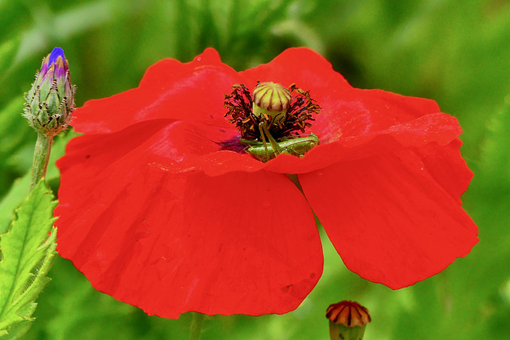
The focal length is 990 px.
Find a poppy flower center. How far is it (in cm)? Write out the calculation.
Location: (272, 119)
Endpoints: (224, 105), (318, 138)
Size in pixels = √((318 − 224)² + (138 − 105)²) = 100 px
Physical size ≈ 1.9 cm
Distance from the camera = focal length × physical size ÷ size in pixels = 990 × 1.9 ÷ 100 = 18.8 cm
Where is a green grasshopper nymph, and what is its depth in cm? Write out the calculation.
Location: (279, 146)
Endpoints: (241, 143), (318, 143)
Size in pixels = 318 − 241 = 77 px
Physical size ≈ 1.4 cm
Distance from the camera = focal length × physical size ÷ size in pixels = 990 × 1.4 ÷ 77 = 18.0 cm
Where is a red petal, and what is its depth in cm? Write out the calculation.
Location: (184, 233)
Endpoints: (60, 197), (320, 271)
Size in pixels = √((320 − 60)² + (271 − 197)²) = 270 px
Physical size ≈ 4.3 cm
Distance from the camera = focal length × physical size ÷ size in pixels = 990 × 4.3 ÷ 270 = 15.8 cm
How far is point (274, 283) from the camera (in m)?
0.154
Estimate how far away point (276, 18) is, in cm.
24.4
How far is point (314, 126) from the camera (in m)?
0.198
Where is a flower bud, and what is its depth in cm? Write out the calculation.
Location: (51, 95)
Endpoints: (45, 133), (58, 47)
Size in pixels = √((58 − 45)² + (133 − 47)²) = 87 px
Physical size ≈ 1.4 cm
Distance from the camera = focal length × physical size ÷ size in pixels = 990 × 1.4 ÷ 87 = 15.9 cm
